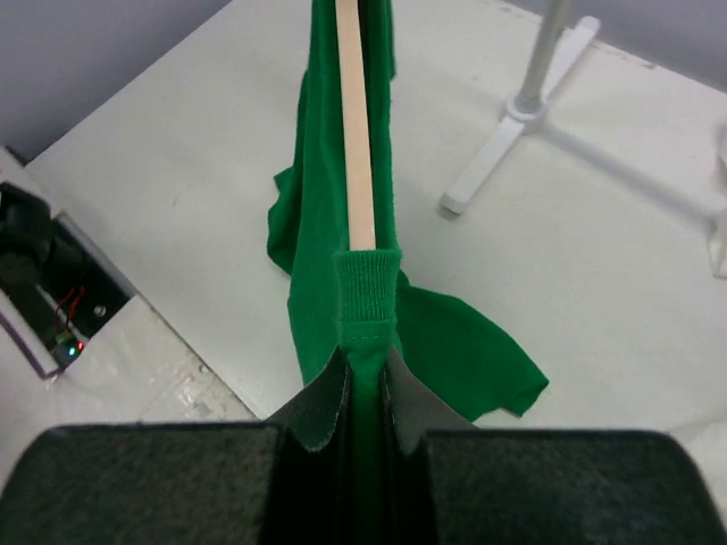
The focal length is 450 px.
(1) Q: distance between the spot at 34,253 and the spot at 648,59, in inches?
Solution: That's roughly 33.5 in.
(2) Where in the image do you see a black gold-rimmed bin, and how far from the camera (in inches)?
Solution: This image doesn't seem to have a black gold-rimmed bin in it.
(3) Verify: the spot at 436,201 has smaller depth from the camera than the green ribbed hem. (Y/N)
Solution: N.
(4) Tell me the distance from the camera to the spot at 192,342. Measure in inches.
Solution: I'd estimate 21.2 in.
